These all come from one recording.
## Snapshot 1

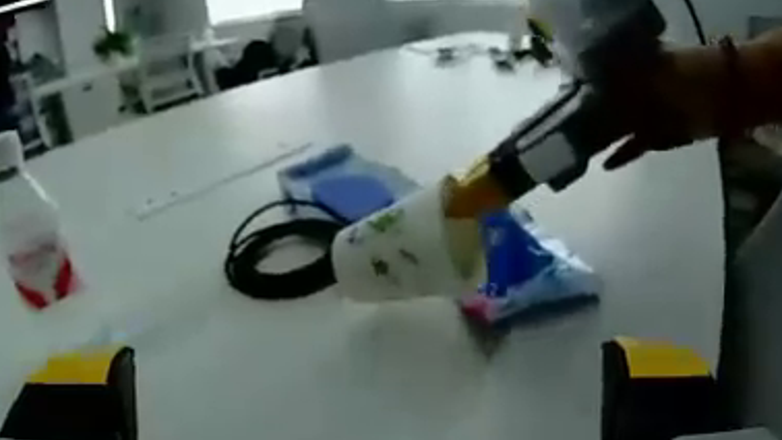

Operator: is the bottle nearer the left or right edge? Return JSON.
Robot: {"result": "left"}
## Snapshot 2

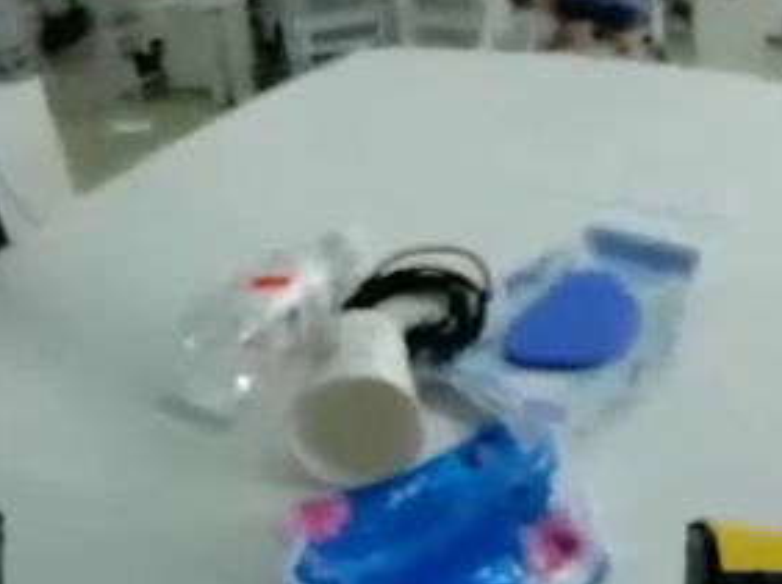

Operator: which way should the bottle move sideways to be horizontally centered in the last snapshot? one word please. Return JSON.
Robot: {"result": "right"}
